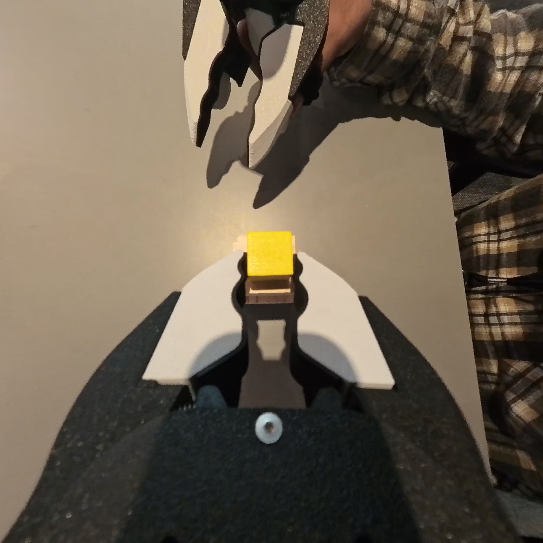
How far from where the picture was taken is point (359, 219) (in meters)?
0.254

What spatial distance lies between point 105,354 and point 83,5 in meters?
0.404

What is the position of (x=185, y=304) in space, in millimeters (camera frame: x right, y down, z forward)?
(-33, 13, 87)

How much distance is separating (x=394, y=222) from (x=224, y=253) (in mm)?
191

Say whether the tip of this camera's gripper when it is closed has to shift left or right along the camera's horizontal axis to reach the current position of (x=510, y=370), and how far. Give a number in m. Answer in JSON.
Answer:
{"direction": "right", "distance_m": 0.263}

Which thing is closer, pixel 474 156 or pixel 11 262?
pixel 11 262

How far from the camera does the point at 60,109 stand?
0.816 feet

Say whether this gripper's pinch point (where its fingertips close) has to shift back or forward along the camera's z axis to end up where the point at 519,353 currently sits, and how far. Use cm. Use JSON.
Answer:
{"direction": "forward", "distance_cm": 10.2}

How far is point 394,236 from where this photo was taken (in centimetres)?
25.4

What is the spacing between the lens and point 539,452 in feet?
0.760

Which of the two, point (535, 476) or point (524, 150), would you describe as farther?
point (524, 150)

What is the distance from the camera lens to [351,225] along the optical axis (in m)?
0.252

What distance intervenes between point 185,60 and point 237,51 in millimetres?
40

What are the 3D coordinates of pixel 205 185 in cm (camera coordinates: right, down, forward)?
(-7.2, -9.4, 24.8)

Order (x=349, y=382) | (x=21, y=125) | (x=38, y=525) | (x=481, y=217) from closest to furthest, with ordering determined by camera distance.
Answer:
(x=38, y=525) < (x=349, y=382) < (x=21, y=125) < (x=481, y=217)

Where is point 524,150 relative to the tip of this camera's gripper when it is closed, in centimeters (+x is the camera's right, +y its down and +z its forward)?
(32.1, -14.3, 14.4)

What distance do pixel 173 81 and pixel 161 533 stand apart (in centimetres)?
36.0

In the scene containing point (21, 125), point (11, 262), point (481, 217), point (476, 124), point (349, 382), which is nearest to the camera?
point (349, 382)

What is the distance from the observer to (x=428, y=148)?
27.5 cm

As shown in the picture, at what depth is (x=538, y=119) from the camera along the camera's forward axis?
258mm

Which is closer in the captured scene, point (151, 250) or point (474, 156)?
point (151, 250)

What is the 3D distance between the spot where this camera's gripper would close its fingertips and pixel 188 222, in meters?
0.136

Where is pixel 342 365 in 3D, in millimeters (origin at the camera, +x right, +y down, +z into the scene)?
(21, 28, 67)

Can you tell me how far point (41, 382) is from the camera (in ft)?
0.678

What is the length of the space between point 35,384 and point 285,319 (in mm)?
236

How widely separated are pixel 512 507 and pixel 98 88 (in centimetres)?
72.6

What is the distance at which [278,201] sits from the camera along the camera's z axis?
0.251 meters
